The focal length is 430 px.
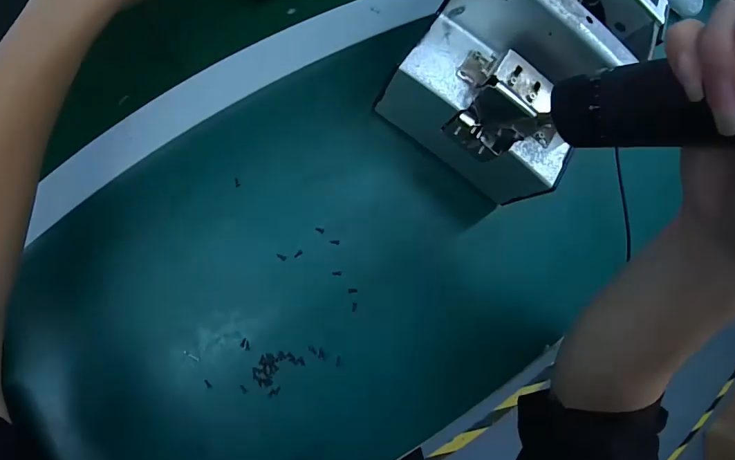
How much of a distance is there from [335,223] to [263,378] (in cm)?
12.3

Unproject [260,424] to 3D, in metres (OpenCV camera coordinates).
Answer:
(-0.076, 0.140, 0.278)

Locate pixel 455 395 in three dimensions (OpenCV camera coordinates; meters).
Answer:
(0.070, 0.125, 0.306)

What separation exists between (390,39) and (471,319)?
236 mm

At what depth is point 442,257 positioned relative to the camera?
317 mm

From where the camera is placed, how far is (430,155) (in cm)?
32.5

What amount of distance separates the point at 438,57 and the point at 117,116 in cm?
24.4

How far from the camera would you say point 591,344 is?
0.797 ft

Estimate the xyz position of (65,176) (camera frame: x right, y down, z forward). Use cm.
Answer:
(-22.6, -5.0, 26.3)

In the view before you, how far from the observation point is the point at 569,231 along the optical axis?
13.12 inches

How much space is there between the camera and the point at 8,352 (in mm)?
234

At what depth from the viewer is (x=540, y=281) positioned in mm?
328

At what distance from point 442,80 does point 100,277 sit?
27.2cm

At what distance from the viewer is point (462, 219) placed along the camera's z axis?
32.2cm

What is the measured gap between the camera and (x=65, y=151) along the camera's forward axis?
26.8 centimetres

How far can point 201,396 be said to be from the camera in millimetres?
272
